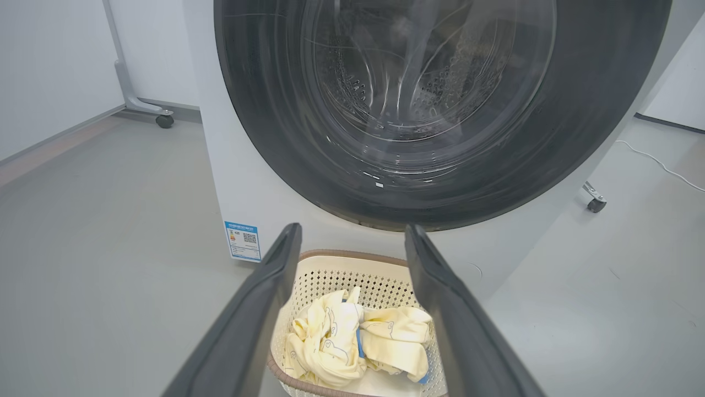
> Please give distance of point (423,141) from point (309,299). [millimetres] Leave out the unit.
354
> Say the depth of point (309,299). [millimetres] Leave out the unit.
519
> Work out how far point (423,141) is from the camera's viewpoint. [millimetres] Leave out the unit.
419
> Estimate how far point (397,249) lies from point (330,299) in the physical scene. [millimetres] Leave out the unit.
151
